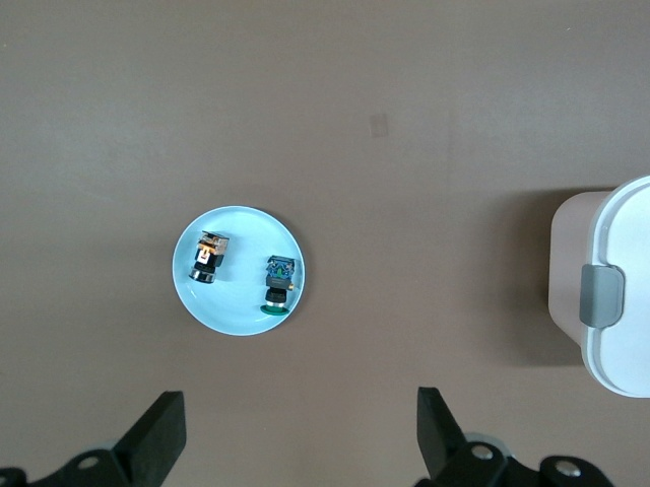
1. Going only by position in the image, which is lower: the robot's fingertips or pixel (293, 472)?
In the image, pixel (293, 472) appears lower than the robot's fingertips.
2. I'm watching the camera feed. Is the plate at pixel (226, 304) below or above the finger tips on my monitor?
In the photo, the plate at pixel (226, 304) is above the finger tips.
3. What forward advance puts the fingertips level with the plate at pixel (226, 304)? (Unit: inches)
15.7 in ahead.
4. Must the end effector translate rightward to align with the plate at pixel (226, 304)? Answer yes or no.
No.
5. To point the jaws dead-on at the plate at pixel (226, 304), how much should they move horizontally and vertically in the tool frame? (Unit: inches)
Move 5.3 in to the left and 2.2 in down.
